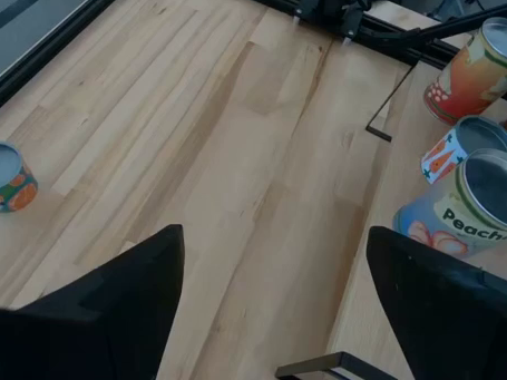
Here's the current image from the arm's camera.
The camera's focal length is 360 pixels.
### Sliding the orange-labelled can near 503,52 straight sideways out of the frame, which way is the shorter trip, left or right?
right

### Turn this picture through a half turn: is the silver-topped can near 477,134 then on the right or left of it?
left

